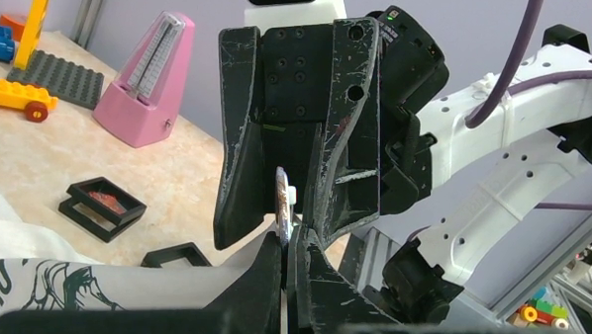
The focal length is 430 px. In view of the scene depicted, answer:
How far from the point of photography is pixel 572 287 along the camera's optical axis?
1.228 metres

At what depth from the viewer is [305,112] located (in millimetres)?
227

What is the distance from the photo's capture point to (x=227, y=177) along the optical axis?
0.177 m

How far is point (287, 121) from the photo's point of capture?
0.752 ft

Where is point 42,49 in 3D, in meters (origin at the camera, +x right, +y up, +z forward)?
(-0.457, 0.210, 0.767)

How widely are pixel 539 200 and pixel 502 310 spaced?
47.0 centimetres

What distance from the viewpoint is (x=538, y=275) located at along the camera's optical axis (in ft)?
2.619

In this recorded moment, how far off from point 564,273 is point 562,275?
0.063ft

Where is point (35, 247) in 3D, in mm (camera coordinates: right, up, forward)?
(-243, -75, 391)

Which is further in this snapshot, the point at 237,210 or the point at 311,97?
the point at 311,97

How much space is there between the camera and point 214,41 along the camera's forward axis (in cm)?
85.2

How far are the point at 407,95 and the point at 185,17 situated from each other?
0.452 m

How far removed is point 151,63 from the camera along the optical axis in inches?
25.34

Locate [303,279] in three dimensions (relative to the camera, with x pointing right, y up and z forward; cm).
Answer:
(0.2, -2.6, 9.9)

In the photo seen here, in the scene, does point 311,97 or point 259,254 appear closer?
point 259,254

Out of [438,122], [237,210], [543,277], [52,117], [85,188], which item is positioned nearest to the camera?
[237,210]

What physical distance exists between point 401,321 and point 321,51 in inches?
15.89

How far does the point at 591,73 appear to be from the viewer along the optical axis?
36.7 cm

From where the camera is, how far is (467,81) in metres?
0.758

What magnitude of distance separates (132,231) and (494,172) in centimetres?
43.0

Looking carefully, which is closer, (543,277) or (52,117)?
(52,117)

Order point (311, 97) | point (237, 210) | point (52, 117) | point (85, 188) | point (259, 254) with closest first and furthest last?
point (259, 254)
point (237, 210)
point (311, 97)
point (85, 188)
point (52, 117)

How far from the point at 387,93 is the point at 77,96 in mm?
572
